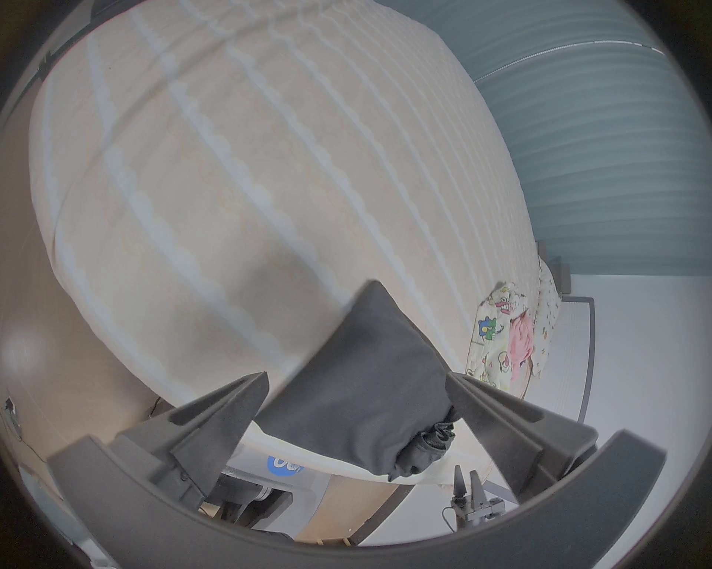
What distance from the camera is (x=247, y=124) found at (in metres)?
0.12

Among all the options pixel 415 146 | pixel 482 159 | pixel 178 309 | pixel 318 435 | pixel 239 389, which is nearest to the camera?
pixel 239 389

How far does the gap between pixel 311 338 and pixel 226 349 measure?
70 millimetres

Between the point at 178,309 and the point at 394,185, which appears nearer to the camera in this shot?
the point at 178,309

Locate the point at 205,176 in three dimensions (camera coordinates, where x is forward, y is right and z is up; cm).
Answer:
(11.1, -11.3, 8.2)

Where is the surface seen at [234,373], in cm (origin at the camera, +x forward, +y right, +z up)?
(12.6, -9.3, -6.9)

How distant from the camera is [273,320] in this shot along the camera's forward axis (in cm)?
14.5

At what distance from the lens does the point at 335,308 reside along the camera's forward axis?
0.17 meters

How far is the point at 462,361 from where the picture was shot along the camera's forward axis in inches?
12.93

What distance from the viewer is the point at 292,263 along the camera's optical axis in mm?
153

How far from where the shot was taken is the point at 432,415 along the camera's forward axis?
0.23 metres

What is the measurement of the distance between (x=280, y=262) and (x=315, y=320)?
0.187 feet

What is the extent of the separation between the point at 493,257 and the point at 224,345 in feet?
1.79

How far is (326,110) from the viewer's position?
16.3 cm

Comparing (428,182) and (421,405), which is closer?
(421,405)

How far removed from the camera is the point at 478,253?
35.7 centimetres

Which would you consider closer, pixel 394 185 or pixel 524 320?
pixel 394 185

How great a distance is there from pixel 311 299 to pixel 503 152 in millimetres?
1047

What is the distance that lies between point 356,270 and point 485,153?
0.62 meters

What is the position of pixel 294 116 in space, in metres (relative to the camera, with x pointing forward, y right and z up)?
(0.146, -0.058, 0.164)

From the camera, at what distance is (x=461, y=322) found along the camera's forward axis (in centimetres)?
31.9

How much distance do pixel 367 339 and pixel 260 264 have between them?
115mm

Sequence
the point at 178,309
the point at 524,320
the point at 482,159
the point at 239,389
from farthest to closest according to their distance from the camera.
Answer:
the point at 482,159, the point at 524,320, the point at 178,309, the point at 239,389
